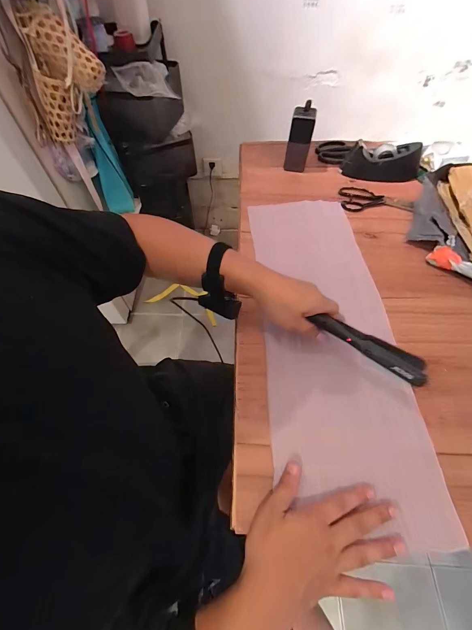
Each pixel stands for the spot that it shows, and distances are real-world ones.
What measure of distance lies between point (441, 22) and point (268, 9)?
0.545m

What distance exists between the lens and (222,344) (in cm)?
128.6

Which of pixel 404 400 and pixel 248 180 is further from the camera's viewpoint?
pixel 248 180

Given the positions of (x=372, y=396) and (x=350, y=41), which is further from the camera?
(x=350, y=41)

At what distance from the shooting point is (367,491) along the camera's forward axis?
0.361 metres

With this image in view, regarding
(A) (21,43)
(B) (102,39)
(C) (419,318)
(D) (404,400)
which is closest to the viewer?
(D) (404,400)

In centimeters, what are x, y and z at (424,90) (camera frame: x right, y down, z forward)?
(68.5, -82.3, 105.9)

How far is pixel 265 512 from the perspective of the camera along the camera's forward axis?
33.5 cm

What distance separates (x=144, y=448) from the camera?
19.26 inches

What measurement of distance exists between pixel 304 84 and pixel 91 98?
0.774m

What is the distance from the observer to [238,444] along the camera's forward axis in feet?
1.296

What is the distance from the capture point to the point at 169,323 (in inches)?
52.54

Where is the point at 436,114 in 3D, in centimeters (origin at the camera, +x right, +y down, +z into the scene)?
(77.0, -77.7, 112.6)

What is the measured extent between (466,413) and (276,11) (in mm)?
1247

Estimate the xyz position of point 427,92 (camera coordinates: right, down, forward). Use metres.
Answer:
(0.696, -0.818, 1.063)

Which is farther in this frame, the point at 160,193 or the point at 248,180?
the point at 160,193

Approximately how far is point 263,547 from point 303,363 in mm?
244

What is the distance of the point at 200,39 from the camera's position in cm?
103.3

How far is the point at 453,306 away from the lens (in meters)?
0.524

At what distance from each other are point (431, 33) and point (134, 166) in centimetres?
105.4

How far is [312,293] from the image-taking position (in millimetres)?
425

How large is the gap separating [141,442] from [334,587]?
335 mm

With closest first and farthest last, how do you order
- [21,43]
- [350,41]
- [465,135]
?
[21,43] < [350,41] < [465,135]
